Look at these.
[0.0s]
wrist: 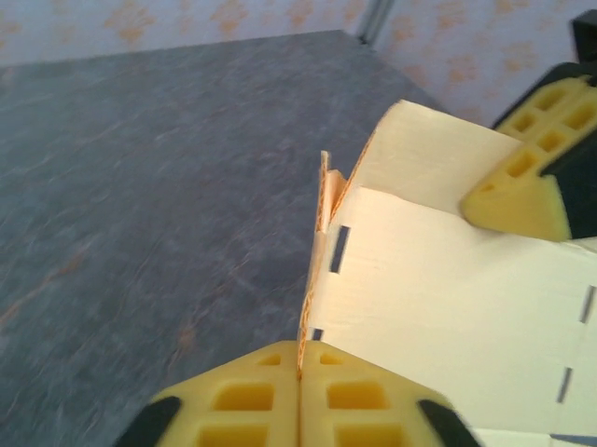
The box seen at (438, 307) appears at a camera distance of 166 millimetres.
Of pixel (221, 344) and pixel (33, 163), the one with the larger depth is pixel (33, 163).
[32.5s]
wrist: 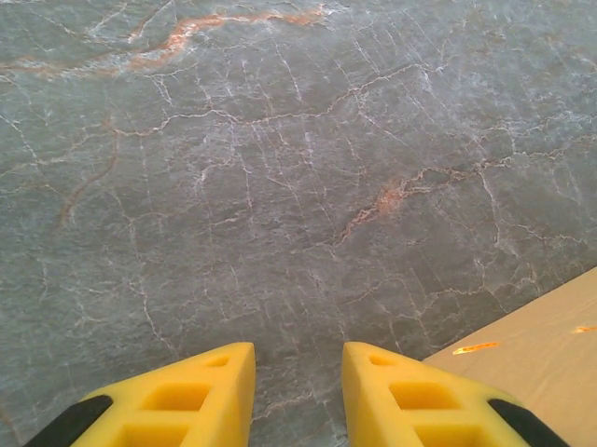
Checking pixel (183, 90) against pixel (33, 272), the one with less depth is pixel (33, 272).
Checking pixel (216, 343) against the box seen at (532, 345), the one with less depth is pixel (216, 343).
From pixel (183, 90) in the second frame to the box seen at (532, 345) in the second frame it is 187 millimetres.
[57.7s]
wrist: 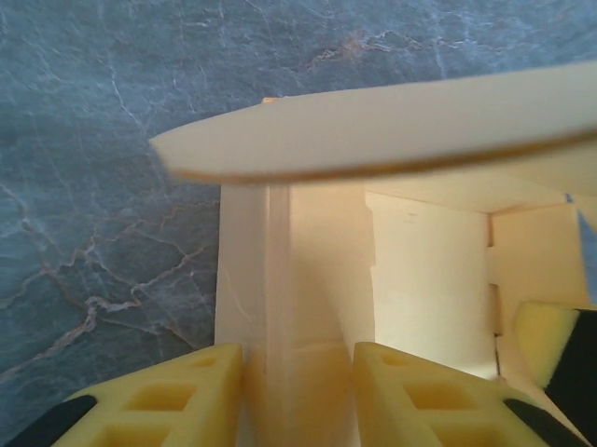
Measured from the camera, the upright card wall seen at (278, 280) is 91 millimetres away.
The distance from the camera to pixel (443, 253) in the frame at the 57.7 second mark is 167 millimetres.
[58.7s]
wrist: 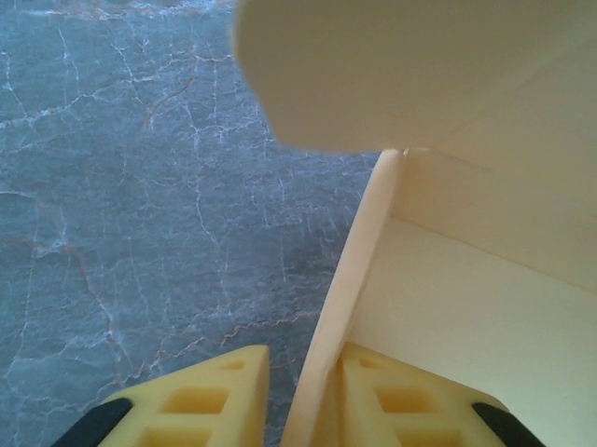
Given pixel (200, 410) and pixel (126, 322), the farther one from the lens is pixel (126, 322).
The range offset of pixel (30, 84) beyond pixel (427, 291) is 21 millimetres.
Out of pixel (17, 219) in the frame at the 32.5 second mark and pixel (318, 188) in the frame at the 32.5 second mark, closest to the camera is pixel (17, 219) in the frame at the 32.5 second mark.
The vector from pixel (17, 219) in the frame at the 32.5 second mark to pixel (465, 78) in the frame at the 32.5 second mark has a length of 223 millimetres.
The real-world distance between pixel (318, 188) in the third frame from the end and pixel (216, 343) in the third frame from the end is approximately 72 millimetres.
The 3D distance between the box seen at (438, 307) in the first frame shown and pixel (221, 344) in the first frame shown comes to 159 millimetres.
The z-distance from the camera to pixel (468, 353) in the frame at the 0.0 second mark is 173 millimetres.
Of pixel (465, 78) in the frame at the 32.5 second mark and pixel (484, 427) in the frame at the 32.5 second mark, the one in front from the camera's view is pixel (484, 427) in the frame at the 32.5 second mark.
